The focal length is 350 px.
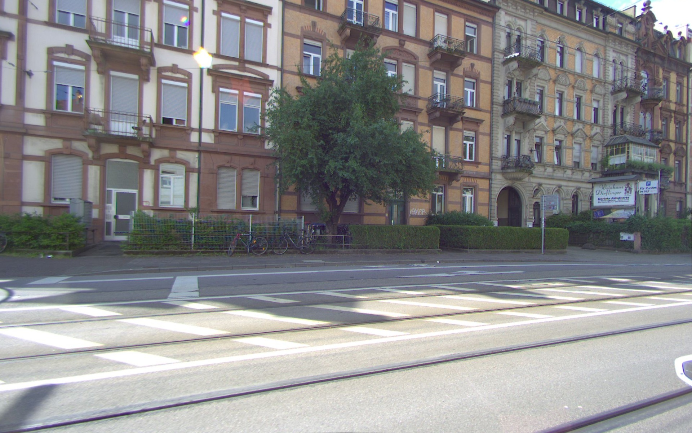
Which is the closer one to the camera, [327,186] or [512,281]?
[512,281]

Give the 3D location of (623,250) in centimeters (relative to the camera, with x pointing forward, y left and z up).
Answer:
(2076, -1609, -180)

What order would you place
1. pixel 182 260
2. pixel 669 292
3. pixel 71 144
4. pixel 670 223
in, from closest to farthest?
pixel 669 292 < pixel 182 260 < pixel 71 144 < pixel 670 223

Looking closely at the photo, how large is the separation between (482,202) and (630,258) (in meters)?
9.29

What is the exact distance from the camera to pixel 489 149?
81.7ft

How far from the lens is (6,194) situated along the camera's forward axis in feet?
47.0

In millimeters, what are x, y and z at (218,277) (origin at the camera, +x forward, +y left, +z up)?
(8596, 3160, -1360)

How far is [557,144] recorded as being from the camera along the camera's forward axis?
1111 inches

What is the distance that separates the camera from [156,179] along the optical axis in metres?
16.7

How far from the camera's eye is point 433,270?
10.8 meters

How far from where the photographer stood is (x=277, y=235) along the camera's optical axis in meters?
14.0

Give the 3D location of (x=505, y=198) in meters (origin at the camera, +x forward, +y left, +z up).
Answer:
(28.22, -12.50, 1.54)

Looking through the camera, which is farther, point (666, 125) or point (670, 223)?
point (666, 125)

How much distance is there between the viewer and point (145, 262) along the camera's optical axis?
1050 centimetres

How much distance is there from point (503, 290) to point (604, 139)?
29.6m

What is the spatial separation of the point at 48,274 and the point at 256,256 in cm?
567

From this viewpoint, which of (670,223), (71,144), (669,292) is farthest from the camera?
(670,223)

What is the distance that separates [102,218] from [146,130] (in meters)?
4.30

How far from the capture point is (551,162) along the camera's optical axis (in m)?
27.4

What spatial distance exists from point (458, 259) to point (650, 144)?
26538 millimetres

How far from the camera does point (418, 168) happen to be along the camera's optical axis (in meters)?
15.0

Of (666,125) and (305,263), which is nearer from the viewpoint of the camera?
(305,263)

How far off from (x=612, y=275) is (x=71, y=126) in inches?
828
